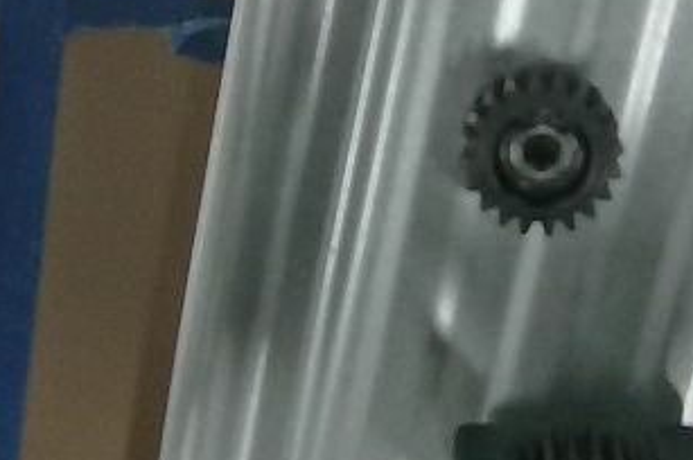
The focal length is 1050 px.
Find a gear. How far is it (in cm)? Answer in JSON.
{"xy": [538, 158], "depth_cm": 13.9}
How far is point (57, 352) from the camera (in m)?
0.160
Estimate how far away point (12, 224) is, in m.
0.156
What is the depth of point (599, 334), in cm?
15.5
